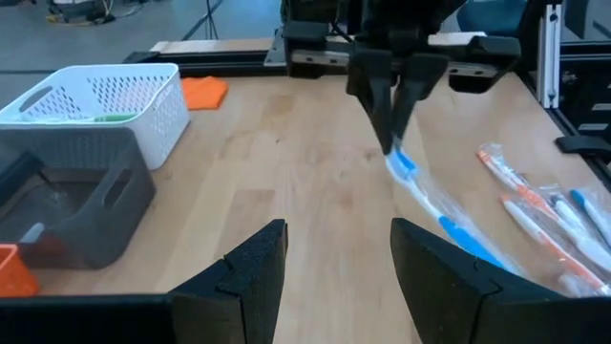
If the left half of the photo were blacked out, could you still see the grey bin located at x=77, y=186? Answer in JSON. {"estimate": "no"}
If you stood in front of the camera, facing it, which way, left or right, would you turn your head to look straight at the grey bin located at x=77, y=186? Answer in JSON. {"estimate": "right"}
